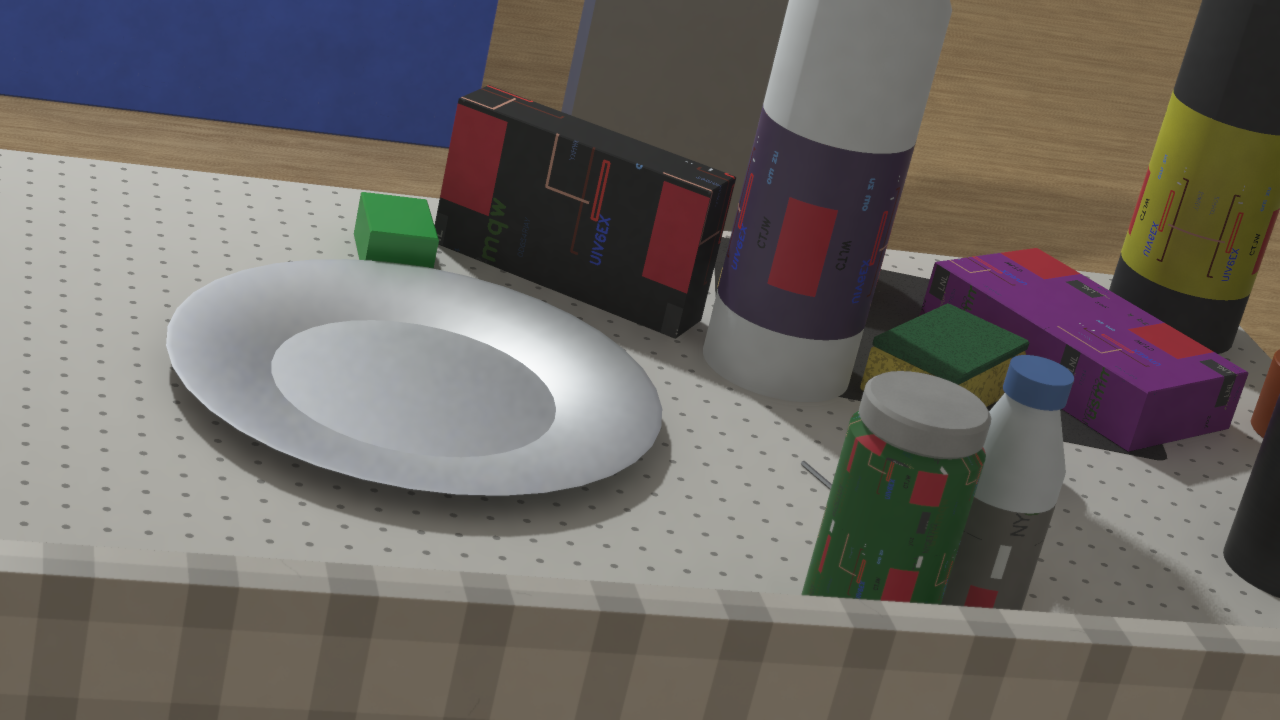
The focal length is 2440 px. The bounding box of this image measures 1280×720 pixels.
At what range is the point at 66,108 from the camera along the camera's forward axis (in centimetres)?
343.5

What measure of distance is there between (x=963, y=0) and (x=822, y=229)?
3706mm

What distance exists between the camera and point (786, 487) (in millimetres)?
1300

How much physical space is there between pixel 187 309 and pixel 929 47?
42.3 centimetres

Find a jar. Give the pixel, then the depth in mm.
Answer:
(900, 491), 1062 mm

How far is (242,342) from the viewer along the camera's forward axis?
4.255ft

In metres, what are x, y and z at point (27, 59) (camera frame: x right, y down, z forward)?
(-0.854, -0.419, 3.408)

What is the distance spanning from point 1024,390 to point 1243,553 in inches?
10.58

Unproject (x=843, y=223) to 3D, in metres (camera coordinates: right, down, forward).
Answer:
(0.112, -0.075, 1.350)

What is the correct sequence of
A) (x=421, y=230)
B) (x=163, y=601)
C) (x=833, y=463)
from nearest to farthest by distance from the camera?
(x=163, y=601), (x=833, y=463), (x=421, y=230)

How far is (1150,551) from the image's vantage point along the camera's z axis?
1.323 metres

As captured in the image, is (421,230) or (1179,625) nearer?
(1179,625)

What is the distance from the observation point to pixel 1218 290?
157.1 cm

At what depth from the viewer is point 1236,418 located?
151.1cm

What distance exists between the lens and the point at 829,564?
1.093 meters

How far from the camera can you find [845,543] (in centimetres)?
108.4

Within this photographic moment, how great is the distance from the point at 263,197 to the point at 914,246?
88.41 inches

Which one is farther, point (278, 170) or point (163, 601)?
point (278, 170)
